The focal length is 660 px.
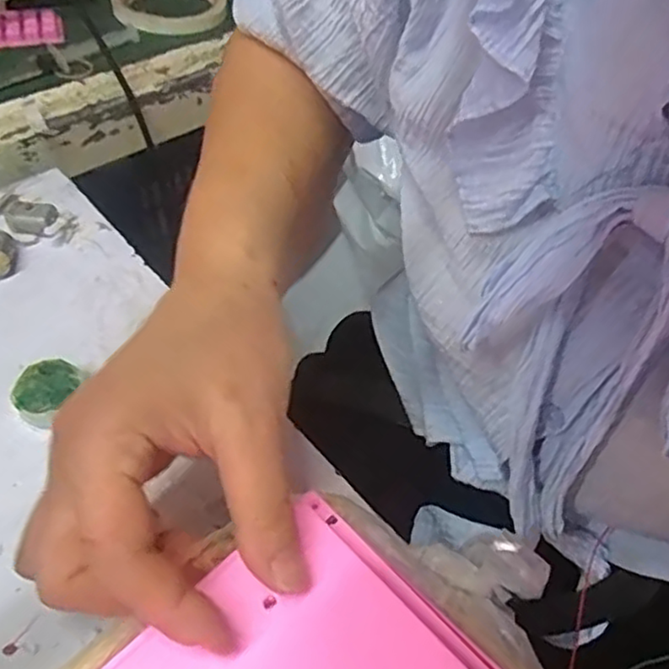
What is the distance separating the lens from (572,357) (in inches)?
9.66

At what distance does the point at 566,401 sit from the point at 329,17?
0.681 ft

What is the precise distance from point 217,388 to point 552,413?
0.135 meters

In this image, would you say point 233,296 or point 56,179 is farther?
point 56,179

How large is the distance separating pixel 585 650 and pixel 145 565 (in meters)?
0.253

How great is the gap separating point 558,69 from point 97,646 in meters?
0.253

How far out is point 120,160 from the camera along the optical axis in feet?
1.742

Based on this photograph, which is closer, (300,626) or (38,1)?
(300,626)

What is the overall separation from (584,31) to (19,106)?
42.6cm

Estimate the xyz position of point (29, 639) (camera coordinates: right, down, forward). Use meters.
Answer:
(-0.123, 0.124, 0.279)

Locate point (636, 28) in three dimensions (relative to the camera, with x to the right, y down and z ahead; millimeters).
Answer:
(85, -86, 179)

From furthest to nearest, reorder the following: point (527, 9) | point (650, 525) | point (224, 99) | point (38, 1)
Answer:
point (38, 1)
point (224, 99)
point (650, 525)
point (527, 9)

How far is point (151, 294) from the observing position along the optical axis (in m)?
0.401

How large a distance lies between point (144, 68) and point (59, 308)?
23.9 centimetres

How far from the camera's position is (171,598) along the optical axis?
202 millimetres

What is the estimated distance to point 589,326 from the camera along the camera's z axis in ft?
0.777

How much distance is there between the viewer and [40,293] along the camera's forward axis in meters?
0.403

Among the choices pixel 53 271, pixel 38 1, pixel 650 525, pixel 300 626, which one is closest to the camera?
pixel 300 626

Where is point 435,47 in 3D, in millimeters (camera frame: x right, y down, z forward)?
(39, -110, 249)

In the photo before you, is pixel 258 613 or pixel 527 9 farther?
pixel 258 613

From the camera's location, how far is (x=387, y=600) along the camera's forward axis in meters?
0.230

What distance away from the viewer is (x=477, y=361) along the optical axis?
28.1 cm

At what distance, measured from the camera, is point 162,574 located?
202mm
